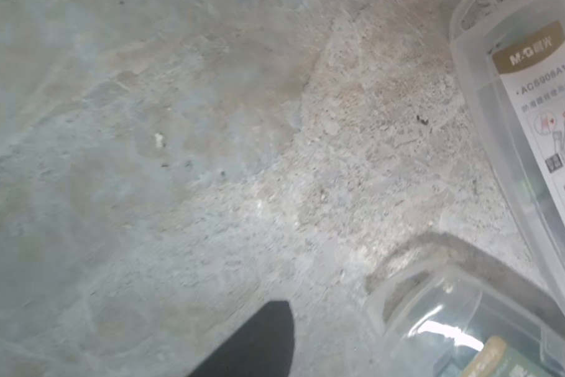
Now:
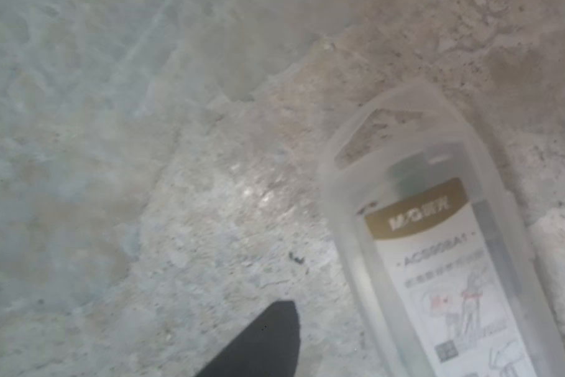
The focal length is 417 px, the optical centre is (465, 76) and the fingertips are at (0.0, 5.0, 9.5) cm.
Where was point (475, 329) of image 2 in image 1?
out of view
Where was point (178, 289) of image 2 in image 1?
[331, 154]
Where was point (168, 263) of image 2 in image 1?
[323, 132]
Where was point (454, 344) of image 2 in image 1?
[559, 157]
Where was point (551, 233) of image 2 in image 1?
out of view
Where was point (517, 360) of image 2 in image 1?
out of view
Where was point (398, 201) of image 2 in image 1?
[515, 41]
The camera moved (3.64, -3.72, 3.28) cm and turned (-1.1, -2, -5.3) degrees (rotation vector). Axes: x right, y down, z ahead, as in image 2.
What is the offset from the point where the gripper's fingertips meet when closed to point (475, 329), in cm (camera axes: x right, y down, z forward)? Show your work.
In image 1: out of view, so can't triangulate
Depth ≈ 10.5 cm
Right of the camera ≈ 0.3 cm
Down from the camera ≈ 6.0 cm
From the fingertips = (right, down, depth) − fingertips = (0.3, 6.0, 10.5) − (0.0, 5.0, 9.5) = (0.3, 1.0, 1.0) cm
Is that point where the fingertips would close? maybe
